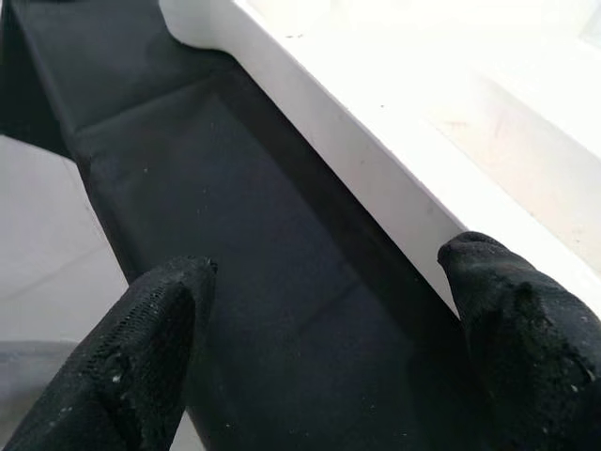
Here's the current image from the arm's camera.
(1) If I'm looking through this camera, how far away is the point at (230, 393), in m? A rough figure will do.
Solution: Around 0.13 metres.
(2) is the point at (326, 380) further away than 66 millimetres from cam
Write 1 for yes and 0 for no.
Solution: 1
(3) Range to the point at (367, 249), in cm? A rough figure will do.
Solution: I'd estimate 16 centimetres.
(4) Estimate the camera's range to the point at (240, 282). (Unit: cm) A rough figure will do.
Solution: Roughly 15 centimetres.
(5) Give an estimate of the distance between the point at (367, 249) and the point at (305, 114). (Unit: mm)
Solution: Around 62 millimetres.
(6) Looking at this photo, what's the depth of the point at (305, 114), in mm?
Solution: 160 millimetres from the camera.
